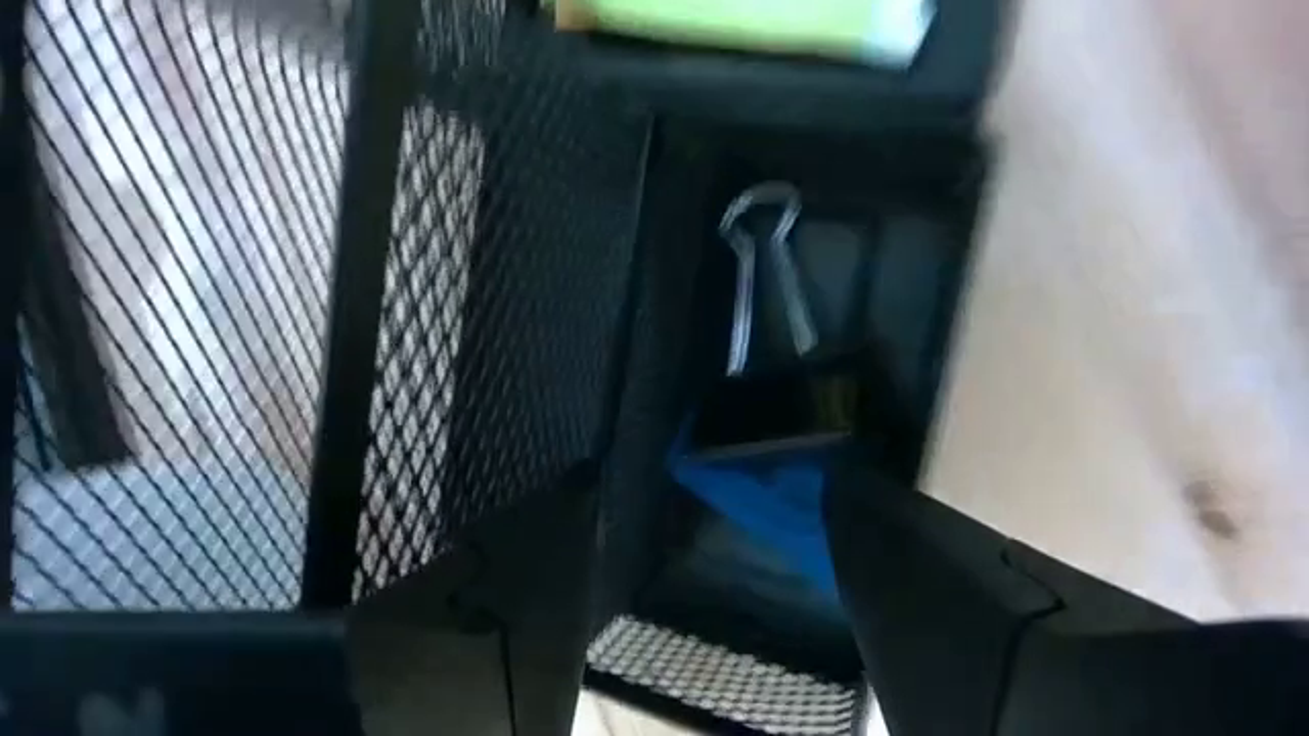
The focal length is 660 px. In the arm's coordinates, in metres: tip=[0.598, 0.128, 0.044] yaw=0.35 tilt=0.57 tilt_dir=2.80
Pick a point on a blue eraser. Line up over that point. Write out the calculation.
Blue eraser: at (761, 497)
Spot straight below the gripper: (759, 473)
Offset right in the image ≈ 0.001 m
Offset up in the image ≈ -0.004 m
Image right, in the arm's axes = (cos(yaw), sin(yaw)) = (cos(0.35), sin(0.35)) = (0.939, 0.343)
Image up, in the arm's axes = (-sin(yaw), cos(yaw)) = (-0.343, 0.939)
Move = offset right * image right + offset up * image up = 0.001 * (0.939, 0.343) + (-0.004) * (-0.343, 0.939) = (0.002, -0.003) m
Target = tip + move = (0.598, 0.128) + (0.002, -0.003) = (0.600, 0.125) m
Length of the move = sqrt(0.002^2 + (-0.003)^2) = 0.004 m
Lined up to begin with (within 0.02 m)? 0.004 < 0.02, so yes
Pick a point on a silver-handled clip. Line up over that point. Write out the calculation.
Silver-handled clip: at (761, 277)
Spot straight below the gripper: (759, 473)
Offset right in the image ≈ -0.002 m
Offset up in the image ≈ 0.039 m
Image right, in the arm's axes = (cos(yaw), sin(yaw)) = (cos(0.35), sin(0.35)) = (0.939, 0.343)
Image up, in the arm's axes = (-sin(yaw), cos(yaw)) = (-0.343, 0.939)
Move = offset right * image right + offset up * image up = -0.002 * (0.939, 0.343) + 0.039 * (-0.343, 0.939) = (-0.015, 0.036) m
Target = tip + move = (0.598, 0.128) + (-0.015, 0.036) = (0.583, 0.164) m
Length of the move = sqrt((-0.015)^2 + 0.036^2) = 0.039 m
Lined up to begin with (within 0.02 m)? 0.039 >= 0.02, so no
